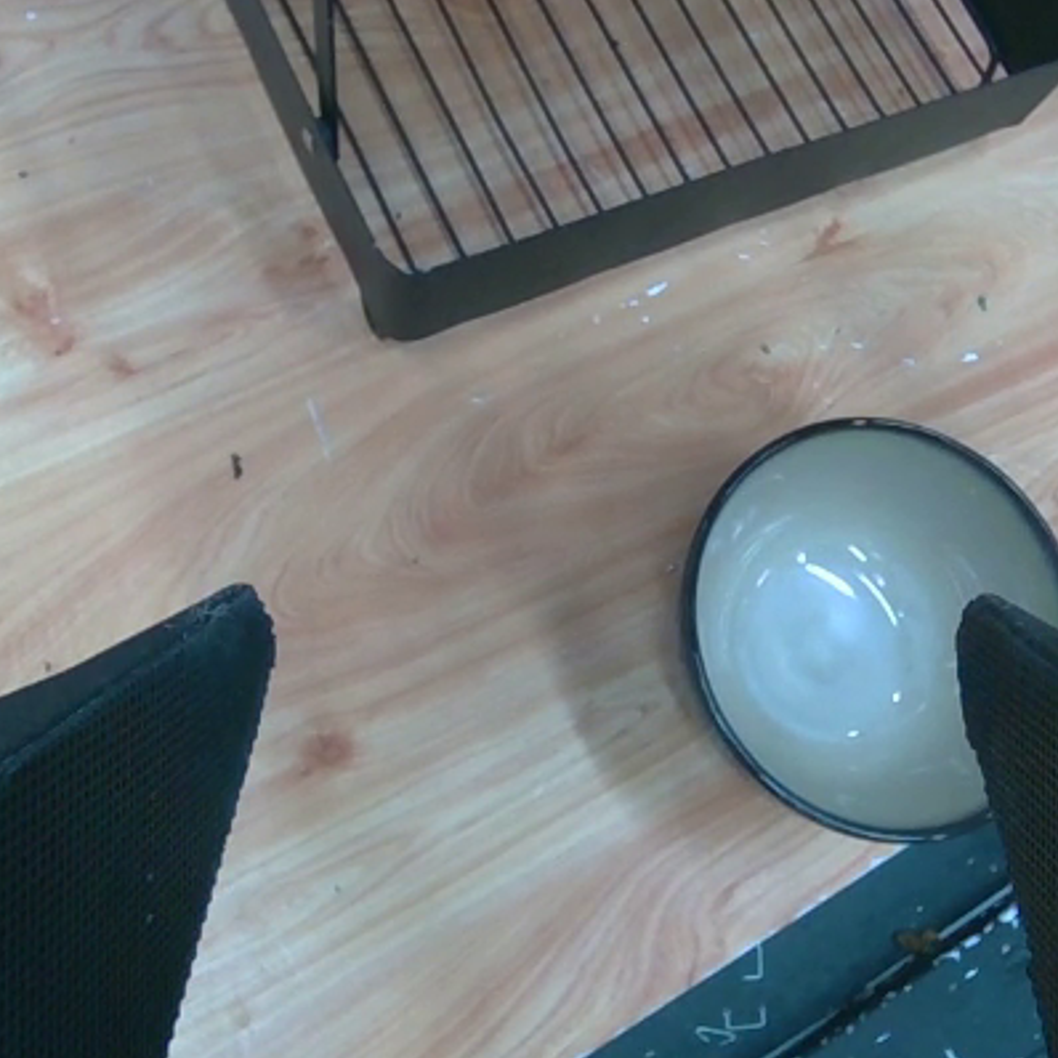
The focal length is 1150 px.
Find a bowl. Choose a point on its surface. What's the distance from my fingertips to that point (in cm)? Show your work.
Where the fingertips would meet: pixel (610, 607), depth ≈ 14.9 cm
Bowl: pixel (865, 530), depth ≈ 37.8 cm
Ahead = object depth - fingertip depth = 37.8 - 14.9 = 22.9 cm
Right of the fingertips ≈ 8.3 cm
Down from the fingertips ≈ 0.3 cm
Distance = sqrt(ahead^2 + right^2 + down^2) = sqrt(22.9^2 + 8.3^2 + 0.3^2) = 24.4 cm
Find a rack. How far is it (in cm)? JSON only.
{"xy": [599, 65], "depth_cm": 45.0}
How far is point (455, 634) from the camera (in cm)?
36.9
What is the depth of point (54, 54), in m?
0.40
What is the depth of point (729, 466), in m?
0.41
